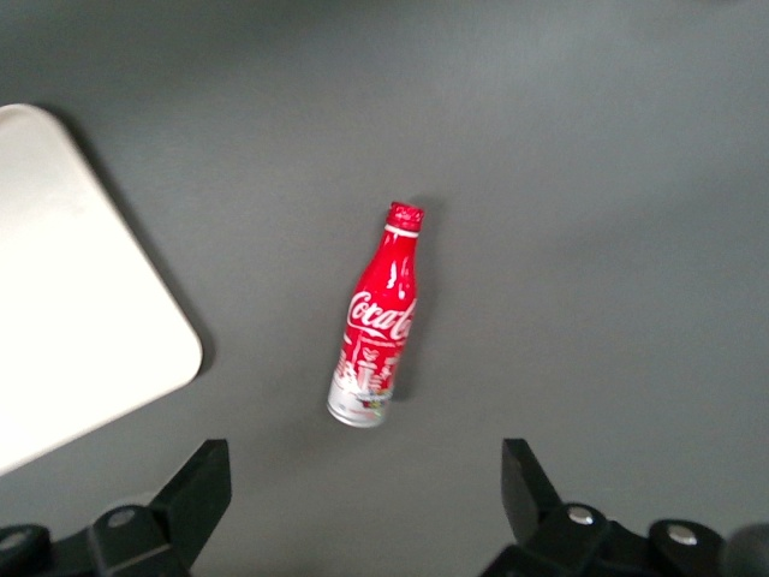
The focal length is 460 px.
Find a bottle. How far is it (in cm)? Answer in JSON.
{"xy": [380, 313], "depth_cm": 35.1}
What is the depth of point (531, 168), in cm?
37.7
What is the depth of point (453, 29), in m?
0.353
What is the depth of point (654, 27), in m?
0.349
